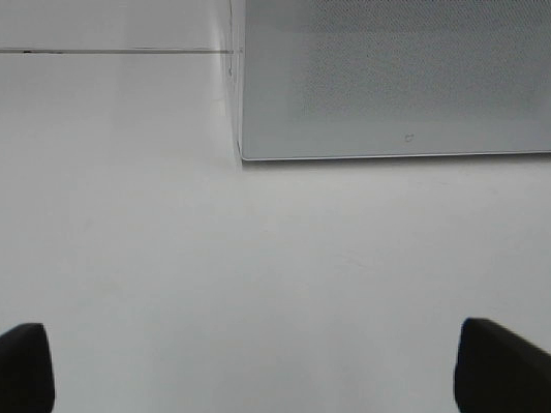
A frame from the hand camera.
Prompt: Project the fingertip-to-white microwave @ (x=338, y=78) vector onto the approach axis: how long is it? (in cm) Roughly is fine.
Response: 36cm.

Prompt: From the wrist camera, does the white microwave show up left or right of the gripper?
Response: Right.

